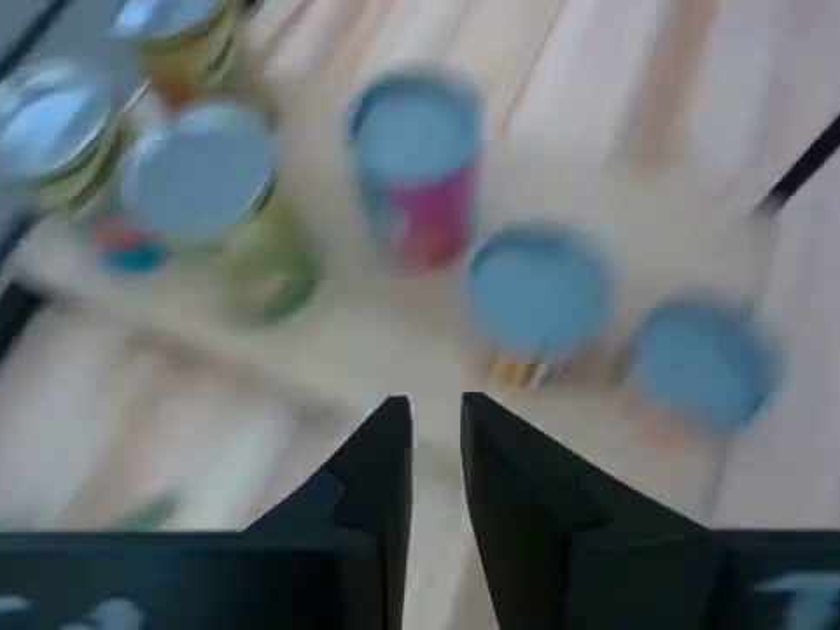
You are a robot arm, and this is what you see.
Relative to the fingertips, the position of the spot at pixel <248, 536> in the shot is lower.
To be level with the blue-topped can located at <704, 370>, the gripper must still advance 5.3 in.
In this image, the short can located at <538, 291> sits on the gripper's right.
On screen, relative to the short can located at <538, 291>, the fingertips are lower.
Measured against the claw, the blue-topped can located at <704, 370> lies right.
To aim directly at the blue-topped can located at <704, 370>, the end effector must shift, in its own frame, down.
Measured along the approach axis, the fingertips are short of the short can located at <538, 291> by 5.6 in.
